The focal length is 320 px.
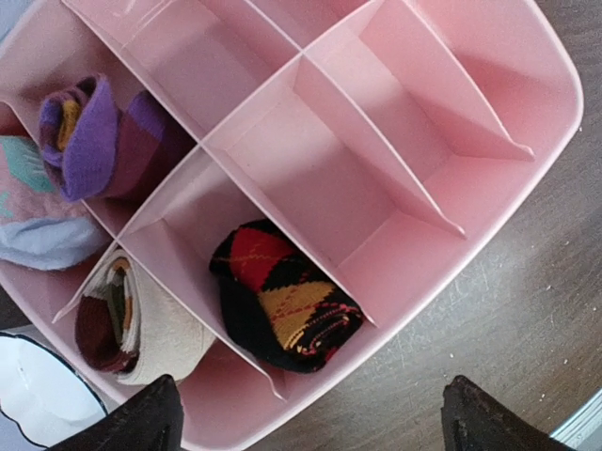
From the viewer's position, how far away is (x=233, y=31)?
0.169 m

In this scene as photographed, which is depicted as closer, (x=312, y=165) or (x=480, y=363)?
(x=312, y=165)

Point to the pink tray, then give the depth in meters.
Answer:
[527,85], 0.152 meters

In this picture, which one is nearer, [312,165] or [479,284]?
[312,165]

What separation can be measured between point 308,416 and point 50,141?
0.861ft

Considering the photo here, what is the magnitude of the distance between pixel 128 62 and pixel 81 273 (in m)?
0.118

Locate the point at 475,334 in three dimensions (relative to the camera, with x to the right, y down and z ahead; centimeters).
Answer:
(14.6, 8.7, 24.4)

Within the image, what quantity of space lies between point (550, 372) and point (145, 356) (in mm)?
404

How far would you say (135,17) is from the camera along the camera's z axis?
15.1cm

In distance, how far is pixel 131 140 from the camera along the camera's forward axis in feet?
0.385

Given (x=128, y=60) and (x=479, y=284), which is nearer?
(x=128, y=60)

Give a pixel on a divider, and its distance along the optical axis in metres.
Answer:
(386, 145), 0.134 metres

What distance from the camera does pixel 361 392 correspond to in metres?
0.241

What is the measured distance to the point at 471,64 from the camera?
184 mm

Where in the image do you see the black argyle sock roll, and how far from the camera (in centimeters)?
[282, 296], 14.3 centimeters

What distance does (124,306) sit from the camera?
0.128 meters

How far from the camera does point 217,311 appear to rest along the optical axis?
15.7 cm

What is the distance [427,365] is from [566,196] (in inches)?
8.05

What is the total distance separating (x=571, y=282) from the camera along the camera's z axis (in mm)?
251

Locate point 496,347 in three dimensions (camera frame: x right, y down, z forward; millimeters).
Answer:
(176, 105, 251)
